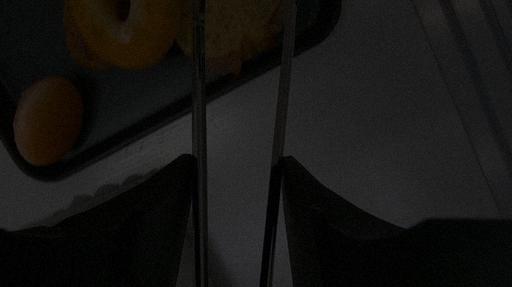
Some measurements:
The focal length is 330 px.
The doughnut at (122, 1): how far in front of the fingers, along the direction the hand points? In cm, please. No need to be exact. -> Approx. 16 cm
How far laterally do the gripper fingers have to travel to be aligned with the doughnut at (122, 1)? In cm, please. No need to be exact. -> 10 cm left
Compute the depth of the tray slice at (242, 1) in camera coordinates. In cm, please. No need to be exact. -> Approx. 27 cm
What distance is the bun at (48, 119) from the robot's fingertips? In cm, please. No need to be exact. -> Approx. 22 cm
